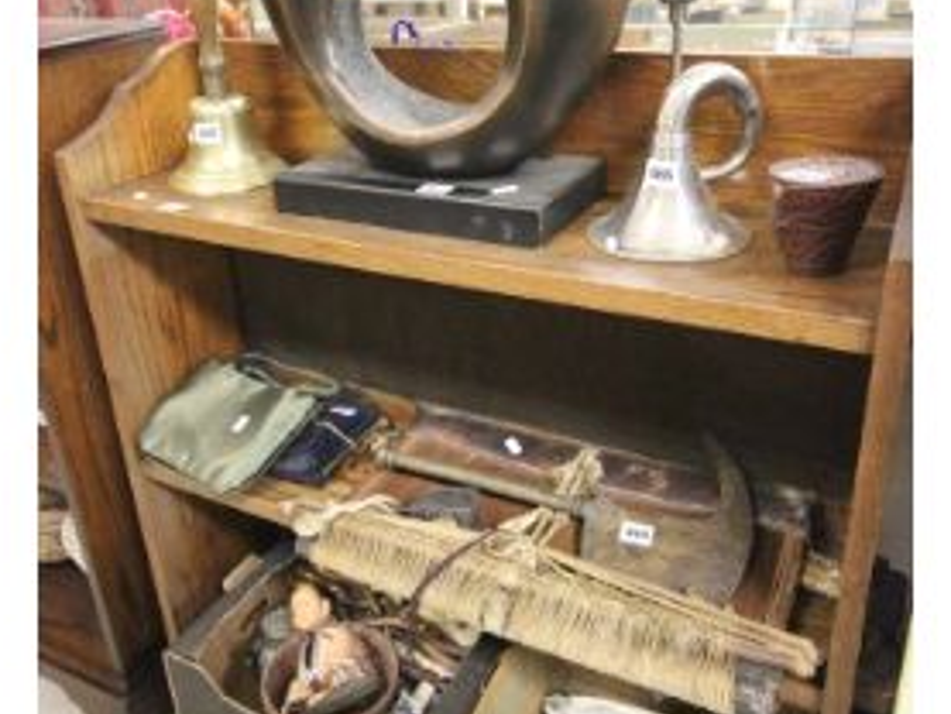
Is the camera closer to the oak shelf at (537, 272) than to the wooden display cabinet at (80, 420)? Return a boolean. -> True
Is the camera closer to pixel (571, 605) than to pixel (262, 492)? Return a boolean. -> True
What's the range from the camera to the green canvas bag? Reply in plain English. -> Measured from the camera, the green canvas bag is 1.30 m away.
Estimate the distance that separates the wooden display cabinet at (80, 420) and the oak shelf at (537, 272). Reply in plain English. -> The oak shelf at (537, 272) lies at a distance from the wooden display cabinet at (80, 420) of about 0.70 m.
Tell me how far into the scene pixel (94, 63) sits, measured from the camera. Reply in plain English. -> The camera is separated from pixel (94, 63) by 1.22 m.
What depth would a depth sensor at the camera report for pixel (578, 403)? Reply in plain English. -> Looking through the camera, pixel (578, 403) is about 1.28 m away.
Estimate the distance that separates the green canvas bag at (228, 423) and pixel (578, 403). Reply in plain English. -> The vector from the green canvas bag at (228, 423) to pixel (578, 403) has a length of 0.45 m.
